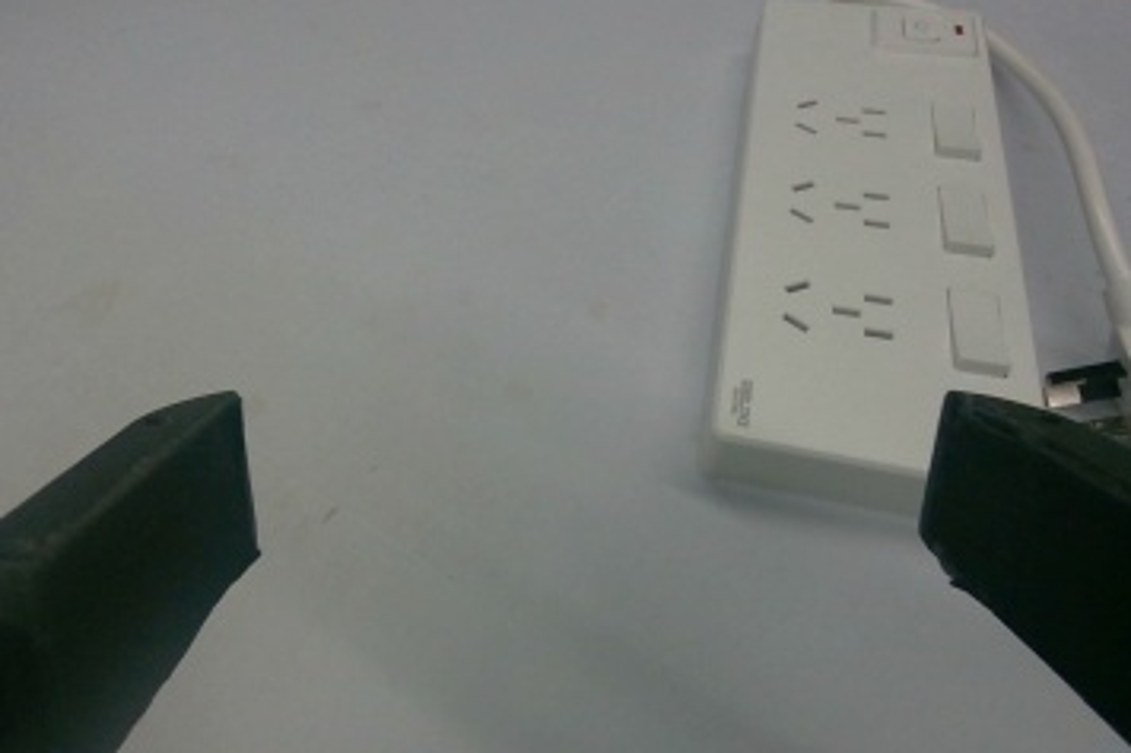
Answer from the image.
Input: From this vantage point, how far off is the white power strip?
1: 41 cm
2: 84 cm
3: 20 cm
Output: 3: 20 cm
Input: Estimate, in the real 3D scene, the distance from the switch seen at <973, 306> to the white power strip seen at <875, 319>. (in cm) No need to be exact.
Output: 3 cm
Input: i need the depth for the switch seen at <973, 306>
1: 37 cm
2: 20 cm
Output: 2: 20 cm
